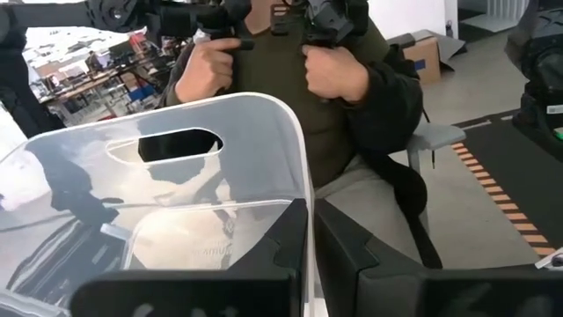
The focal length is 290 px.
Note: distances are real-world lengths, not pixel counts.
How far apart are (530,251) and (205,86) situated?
4.798 ft

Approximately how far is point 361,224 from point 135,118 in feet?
1.77

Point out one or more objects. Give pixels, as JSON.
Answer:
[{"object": "clear basket", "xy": [168, 186]}, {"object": "seated person", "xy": [352, 115]}]

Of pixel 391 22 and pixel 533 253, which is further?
pixel 391 22

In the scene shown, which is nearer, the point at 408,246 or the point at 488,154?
the point at 408,246

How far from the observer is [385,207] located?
2.101ft

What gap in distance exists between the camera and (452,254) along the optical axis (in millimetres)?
1269

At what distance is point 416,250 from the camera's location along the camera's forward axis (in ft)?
1.99

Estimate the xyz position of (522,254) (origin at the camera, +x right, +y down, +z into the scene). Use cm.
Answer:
(100.6, 39.1, 118.6)

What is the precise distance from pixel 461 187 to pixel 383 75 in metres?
1.44

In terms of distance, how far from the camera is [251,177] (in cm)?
19.6

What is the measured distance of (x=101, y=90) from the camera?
391.4 cm

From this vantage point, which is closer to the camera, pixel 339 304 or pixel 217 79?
pixel 339 304

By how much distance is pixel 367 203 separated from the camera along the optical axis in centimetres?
64.5

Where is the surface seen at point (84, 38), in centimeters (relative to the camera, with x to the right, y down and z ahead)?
(-263.6, -161.7, 371.5)

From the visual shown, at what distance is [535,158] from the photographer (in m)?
1.65

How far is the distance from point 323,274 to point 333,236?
1.9 centimetres

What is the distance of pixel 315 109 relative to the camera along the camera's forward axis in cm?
60.2
